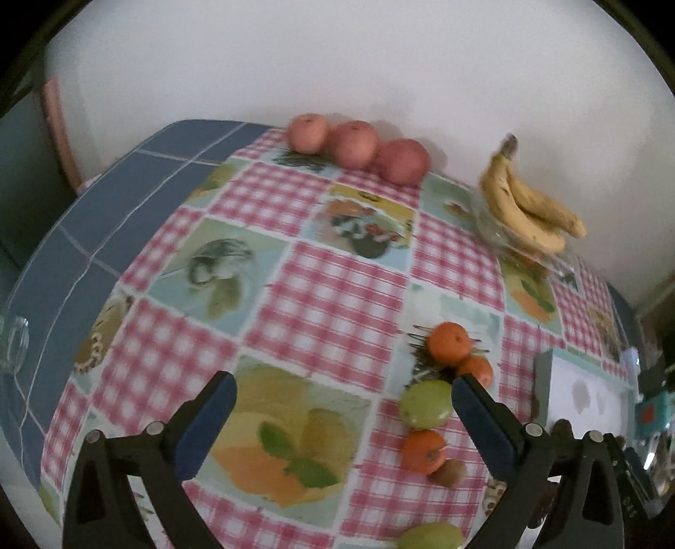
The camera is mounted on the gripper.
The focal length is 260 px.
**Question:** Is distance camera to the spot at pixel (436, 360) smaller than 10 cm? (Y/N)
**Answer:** N

